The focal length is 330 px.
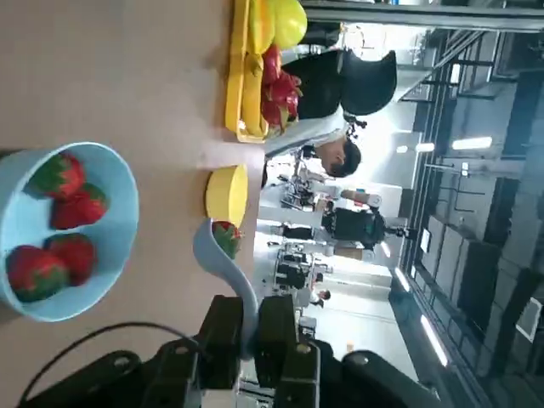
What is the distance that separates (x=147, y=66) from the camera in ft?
1.14

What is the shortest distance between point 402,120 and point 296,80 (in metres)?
6.00

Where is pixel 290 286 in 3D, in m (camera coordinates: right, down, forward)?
(0.277, 1.389, 5.817)

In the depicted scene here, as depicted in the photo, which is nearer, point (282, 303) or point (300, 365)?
point (300, 365)

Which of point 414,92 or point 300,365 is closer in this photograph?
point 300,365

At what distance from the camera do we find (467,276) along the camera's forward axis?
528.5cm

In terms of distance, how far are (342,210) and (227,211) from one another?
2.01m

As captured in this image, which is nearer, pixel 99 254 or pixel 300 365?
pixel 300 365

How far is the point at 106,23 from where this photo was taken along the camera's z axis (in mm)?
281

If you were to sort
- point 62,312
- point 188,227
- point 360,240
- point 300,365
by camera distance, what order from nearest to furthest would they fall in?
1. point 300,365
2. point 62,312
3. point 188,227
4. point 360,240

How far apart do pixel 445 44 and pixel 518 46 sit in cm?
110.8

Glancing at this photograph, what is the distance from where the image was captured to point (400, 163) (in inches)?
243.53

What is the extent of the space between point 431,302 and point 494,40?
180.10 inches

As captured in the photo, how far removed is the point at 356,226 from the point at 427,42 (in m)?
4.83

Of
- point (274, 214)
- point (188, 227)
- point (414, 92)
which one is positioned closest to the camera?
point (188, 227)

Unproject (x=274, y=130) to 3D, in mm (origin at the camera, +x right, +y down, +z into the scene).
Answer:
(1, -171, 731)

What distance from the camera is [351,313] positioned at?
247.82 inches

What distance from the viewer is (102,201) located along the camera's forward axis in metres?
0.25

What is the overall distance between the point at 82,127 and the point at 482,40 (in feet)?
22.69

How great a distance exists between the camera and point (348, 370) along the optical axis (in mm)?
98

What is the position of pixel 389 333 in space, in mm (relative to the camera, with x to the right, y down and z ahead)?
(2155, 2363, 6124)

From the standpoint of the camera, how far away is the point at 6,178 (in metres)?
0.18

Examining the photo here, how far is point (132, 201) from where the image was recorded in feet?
0.90
